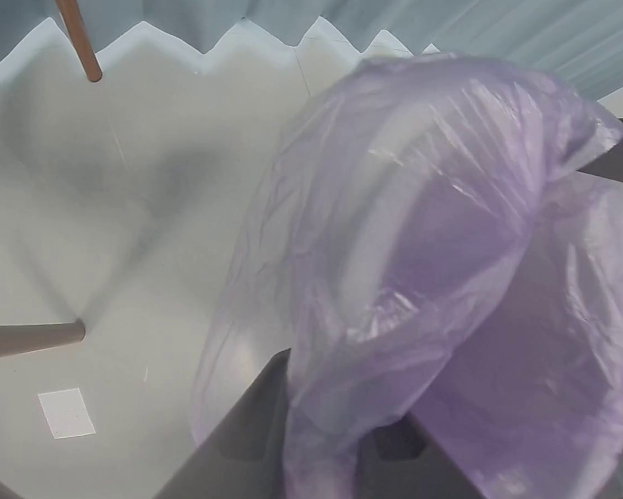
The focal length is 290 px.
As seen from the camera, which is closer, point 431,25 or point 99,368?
point 99,368

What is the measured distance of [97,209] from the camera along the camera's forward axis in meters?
0.370

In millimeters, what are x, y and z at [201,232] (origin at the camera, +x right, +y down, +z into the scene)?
(-173, -24, 432)

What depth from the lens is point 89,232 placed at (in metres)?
0.363

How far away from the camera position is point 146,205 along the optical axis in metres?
0.401

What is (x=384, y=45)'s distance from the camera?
2.123 ft

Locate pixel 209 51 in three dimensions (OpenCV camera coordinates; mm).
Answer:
(-207, -386, 461)

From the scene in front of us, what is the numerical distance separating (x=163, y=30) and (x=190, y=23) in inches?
3.29

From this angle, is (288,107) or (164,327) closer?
(164,327)

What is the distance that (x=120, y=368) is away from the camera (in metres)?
0.362

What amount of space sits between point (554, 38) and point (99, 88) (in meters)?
1.327

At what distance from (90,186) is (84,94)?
177mm

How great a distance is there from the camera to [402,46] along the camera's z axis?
0.655 m

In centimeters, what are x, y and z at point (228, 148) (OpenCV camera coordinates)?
(-14.5, -17.2, 46.2)

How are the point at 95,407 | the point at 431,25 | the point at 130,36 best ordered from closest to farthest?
the point at 95,407, the point at 130,36, the point at 431,25

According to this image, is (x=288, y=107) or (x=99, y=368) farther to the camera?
(x=288, y=107)

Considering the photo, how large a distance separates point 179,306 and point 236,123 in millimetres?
326

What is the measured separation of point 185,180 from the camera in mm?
429

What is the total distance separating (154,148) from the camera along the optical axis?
412 millimetres

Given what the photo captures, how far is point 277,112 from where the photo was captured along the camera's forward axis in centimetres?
50.7

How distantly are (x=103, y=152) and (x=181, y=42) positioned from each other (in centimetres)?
27.1

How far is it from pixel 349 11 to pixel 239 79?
0.301 meters

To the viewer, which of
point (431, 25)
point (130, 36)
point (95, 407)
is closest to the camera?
point (95, 407)
